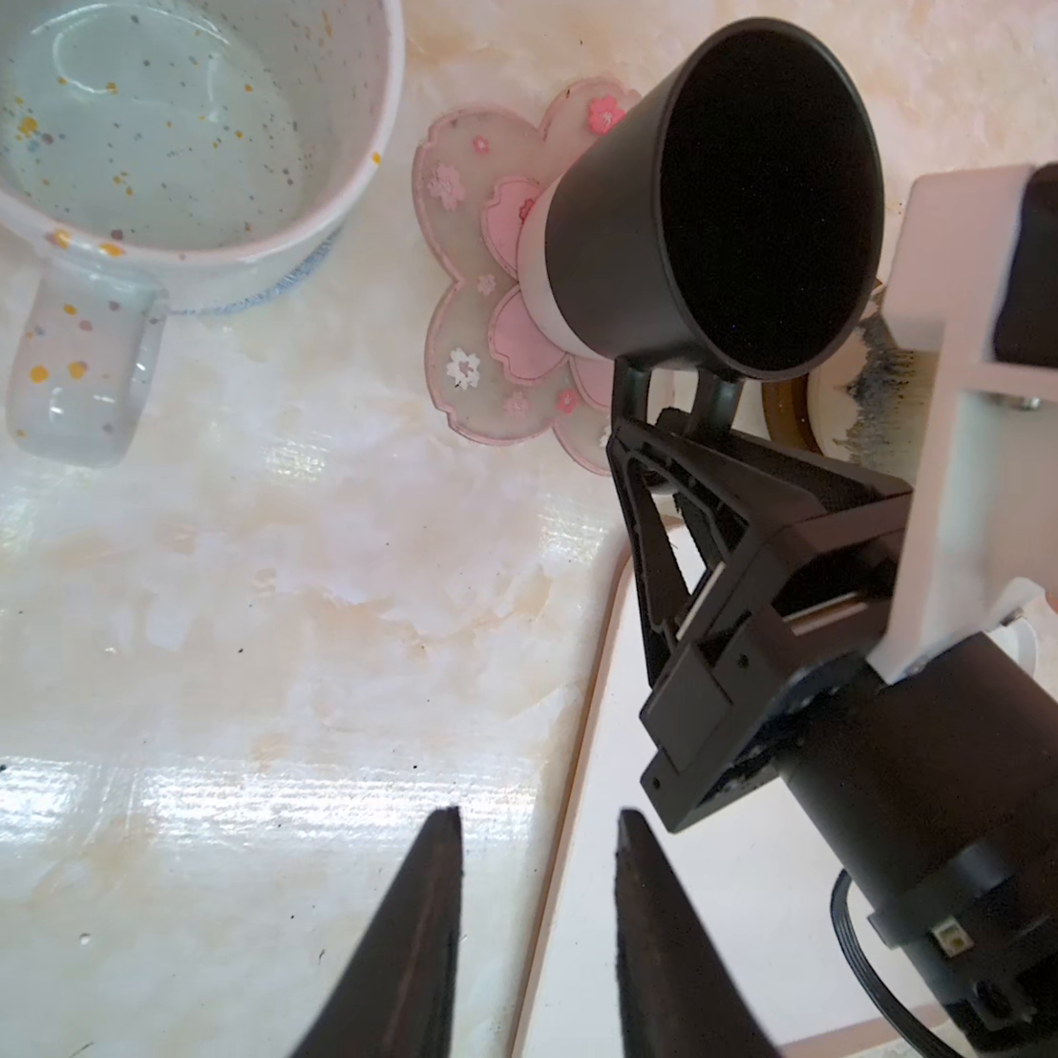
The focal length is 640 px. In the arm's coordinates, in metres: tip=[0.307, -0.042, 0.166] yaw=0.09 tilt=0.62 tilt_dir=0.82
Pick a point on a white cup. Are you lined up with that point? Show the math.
White cup: at (139, 76)
Going straight down, the gripper lands at: (326, 597)
Gap right in the image ≈ -0.050 m
Gap up in the image ≈ 0.154 m
Image right, in the arm's axes = (cos(yaw), sin(yaw)) = (cos(0.09), sin(0.09)) = (0.996, 0.090)
Image up, in the arm's axes = (-sin(yaw), cos(yaw)) = (-0.090, 0.996)
Move = gap right × image right + gap up × image up = -0.050 × (0.996, 0.090) + 0.154 × (-0.090, 0.996) = (-0.064, 0.149) m
Goal = tip + move = (0.307, -0.042) + (-0.064, 0.149) = (0.243, 0.107) m
Length of the move = √((-0.064)² + 0.149²) = 0.162 m
Lined up (within 0.02 m)? 0.162 ≥ 0.02, so no
